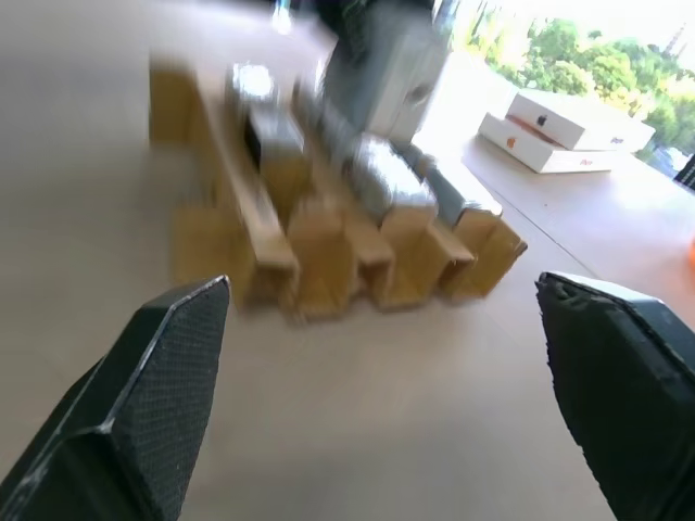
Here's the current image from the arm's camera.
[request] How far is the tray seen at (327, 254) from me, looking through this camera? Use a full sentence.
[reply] Seen from the camera, the tray seen at (327, 254) lies at a depth of 197 millimeters.
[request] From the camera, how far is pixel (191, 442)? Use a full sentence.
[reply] The camera is separated from pixel (191, 442) by 77 millimeters.
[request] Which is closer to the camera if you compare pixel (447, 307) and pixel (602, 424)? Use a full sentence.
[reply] Between pixel (447, 307) and pixel (602, 424), the one that comes first in depth is pixel (602, 424).
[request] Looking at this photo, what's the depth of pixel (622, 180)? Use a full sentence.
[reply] In camera coordinates, pixel (622, 180) has a depth of 531 millimeters.
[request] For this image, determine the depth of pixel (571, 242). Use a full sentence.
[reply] The range from the camera to pixel (571, 242) is 344 millimeters.
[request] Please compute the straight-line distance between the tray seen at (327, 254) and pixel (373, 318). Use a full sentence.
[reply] From the tray seen at (327, 254) to pixel (373, 318) it is 38 millimeters.
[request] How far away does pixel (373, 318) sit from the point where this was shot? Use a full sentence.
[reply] Relative to the camera, pixel (373, 318) sits at a depth of 205 millimeters.
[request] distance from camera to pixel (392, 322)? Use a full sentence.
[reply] Seen from the camera, pixel (392, 322) lies at a depth of 207 millimeters.
